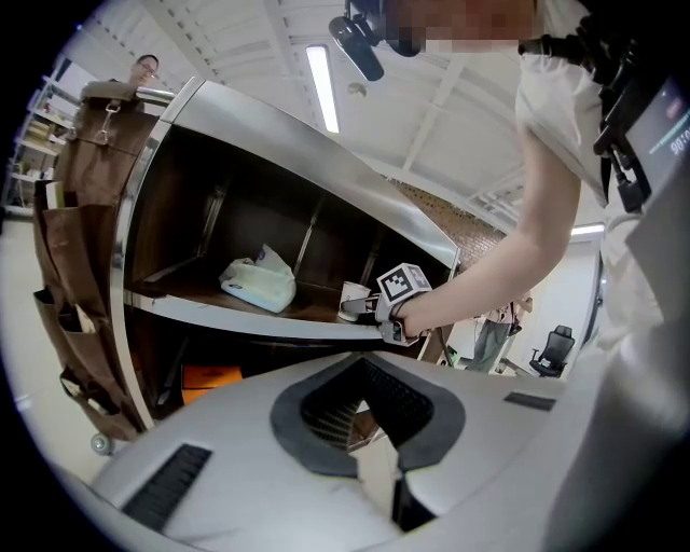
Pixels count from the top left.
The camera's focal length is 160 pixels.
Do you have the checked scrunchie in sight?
no
